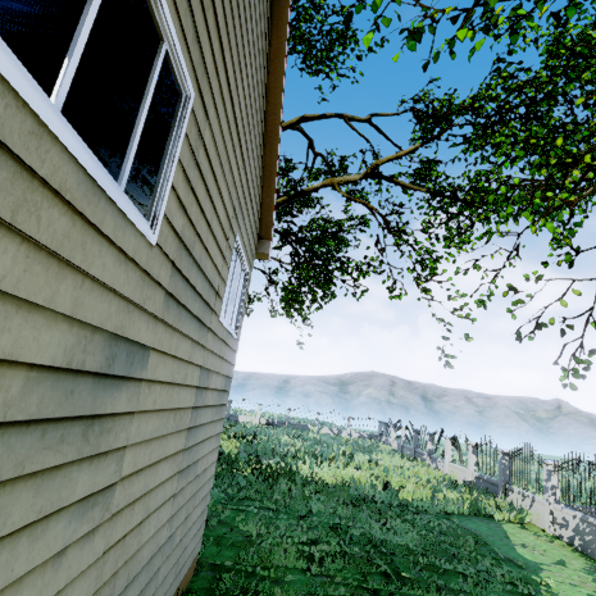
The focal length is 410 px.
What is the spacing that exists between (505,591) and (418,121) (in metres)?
22.6

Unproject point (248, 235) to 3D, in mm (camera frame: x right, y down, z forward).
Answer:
(-904, -1168, 7525)

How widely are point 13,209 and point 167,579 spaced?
5.40 meters

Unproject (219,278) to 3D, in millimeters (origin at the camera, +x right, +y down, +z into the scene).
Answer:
(-1066, -278, 5694)

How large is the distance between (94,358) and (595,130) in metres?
9.47

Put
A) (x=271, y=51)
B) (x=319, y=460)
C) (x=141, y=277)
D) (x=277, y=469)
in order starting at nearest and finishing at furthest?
(x=141, y=277) → (x=271, y=51) → (x=277, y=469) → (x=319, y=460)

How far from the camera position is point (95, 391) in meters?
2.60

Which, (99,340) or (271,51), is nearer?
(99,340)

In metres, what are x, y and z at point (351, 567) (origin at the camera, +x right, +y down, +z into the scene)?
(1.10, 5.40, 8.46)

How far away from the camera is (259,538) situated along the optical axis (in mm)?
9503

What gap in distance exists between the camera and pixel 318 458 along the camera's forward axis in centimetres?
2033

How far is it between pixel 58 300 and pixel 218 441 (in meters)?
6.33

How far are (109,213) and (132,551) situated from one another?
3092 mm

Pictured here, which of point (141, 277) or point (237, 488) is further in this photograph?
point (237, 488)

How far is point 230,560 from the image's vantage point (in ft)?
26.8

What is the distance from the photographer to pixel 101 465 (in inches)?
113

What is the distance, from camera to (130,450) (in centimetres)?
336

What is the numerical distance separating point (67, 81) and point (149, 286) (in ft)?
5.22

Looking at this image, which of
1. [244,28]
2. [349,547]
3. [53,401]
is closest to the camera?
[53,401]

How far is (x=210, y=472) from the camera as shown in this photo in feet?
24.4

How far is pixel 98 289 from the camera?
2424mm

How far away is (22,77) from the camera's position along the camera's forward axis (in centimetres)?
156

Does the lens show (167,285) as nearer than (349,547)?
Yes
